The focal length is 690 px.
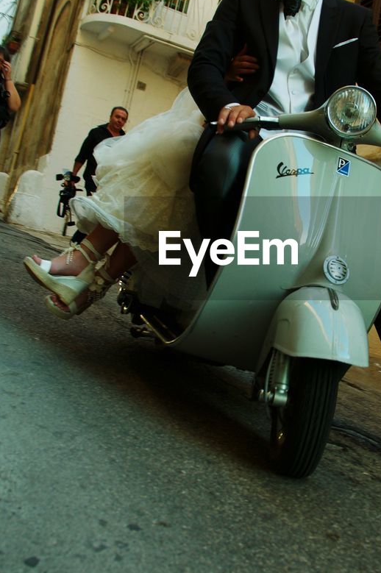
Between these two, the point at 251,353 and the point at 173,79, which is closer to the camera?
the point at 251,353

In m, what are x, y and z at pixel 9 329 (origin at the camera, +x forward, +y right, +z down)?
(3.35, -0.86, 0.20)

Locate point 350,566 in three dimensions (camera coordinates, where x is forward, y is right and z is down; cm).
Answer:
(167, 38, 67)

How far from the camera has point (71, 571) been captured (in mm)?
1366

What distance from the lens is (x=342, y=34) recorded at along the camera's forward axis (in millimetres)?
2752

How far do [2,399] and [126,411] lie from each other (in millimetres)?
446

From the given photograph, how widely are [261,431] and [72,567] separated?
1.43 meters

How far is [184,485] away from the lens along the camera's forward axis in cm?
193

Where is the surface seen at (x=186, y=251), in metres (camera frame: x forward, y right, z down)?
(2.73, -0.02, -0.14)

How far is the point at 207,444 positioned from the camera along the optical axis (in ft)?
7.67

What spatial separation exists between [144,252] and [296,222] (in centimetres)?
85

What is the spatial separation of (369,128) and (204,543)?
137 centimetres

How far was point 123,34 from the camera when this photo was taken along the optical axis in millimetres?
14029

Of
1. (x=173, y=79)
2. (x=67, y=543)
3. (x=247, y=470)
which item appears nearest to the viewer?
(x=67, y=543)

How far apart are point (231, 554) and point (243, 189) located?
1150mm

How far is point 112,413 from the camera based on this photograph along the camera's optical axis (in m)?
2.44

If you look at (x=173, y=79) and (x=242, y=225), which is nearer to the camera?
(x=242, y=225)

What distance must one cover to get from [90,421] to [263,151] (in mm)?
1056

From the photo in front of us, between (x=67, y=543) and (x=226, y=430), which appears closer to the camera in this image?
(x=67, y=543)

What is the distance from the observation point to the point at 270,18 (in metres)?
2.69

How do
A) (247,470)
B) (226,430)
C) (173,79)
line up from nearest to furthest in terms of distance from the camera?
(247,470) < (226,430) < (173,79)

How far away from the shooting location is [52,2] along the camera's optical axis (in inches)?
754

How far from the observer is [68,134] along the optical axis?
14.1 metres
